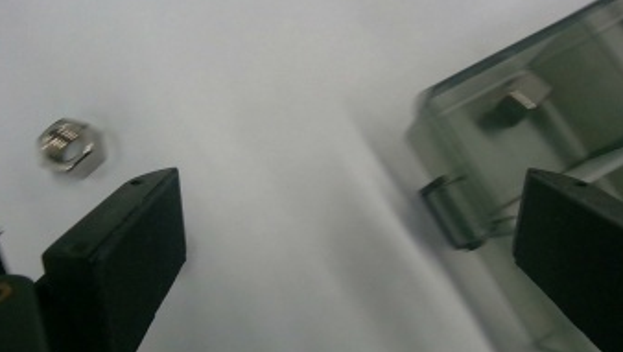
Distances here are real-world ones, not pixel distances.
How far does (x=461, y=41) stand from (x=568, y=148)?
0.213ft

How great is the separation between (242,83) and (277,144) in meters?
0.032

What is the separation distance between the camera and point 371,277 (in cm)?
15.8

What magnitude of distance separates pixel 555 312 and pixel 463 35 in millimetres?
122

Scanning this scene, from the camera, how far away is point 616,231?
68 mm

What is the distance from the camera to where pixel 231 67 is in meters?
0.177

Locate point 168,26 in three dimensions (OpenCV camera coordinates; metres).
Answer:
(-0.065, -0.068, 0.182)

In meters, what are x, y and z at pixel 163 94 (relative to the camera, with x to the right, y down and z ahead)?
(-0.065, -0.036, 0.175)

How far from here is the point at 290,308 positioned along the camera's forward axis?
0.155 metres

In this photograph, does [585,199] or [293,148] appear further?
[293,148]

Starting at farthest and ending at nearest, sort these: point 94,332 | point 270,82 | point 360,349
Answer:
point 270,82 > point 360,349 > point 94,332

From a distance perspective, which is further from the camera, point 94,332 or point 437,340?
point 437,340

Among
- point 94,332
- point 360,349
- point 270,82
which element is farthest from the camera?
point 270,82

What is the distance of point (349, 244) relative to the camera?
0.160m

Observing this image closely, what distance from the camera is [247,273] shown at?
158 mm

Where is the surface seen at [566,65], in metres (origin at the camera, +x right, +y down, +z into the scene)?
(0.104, -0.045, 0.162)

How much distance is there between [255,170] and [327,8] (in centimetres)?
8.3

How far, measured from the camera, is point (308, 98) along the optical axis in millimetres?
174

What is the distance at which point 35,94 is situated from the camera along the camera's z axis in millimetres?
174

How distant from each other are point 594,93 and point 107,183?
20.1 cm

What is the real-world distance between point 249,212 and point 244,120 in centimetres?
4.0

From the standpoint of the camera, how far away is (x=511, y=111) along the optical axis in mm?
156

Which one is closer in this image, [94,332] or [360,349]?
[94,332]
